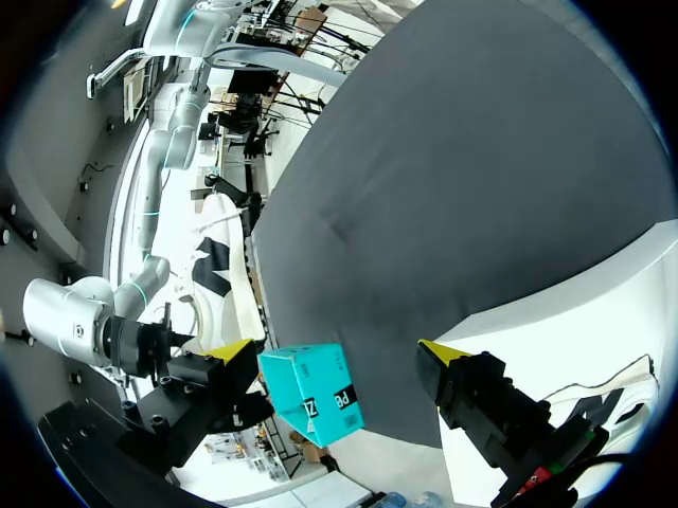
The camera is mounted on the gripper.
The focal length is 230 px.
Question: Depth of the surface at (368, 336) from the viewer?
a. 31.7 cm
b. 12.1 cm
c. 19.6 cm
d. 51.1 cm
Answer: d

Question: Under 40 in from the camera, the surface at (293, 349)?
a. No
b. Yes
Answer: b

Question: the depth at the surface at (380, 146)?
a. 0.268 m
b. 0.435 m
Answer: b

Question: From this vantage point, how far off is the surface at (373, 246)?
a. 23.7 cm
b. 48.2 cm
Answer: b

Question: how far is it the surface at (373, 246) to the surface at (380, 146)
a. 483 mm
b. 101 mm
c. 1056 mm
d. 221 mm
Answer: d

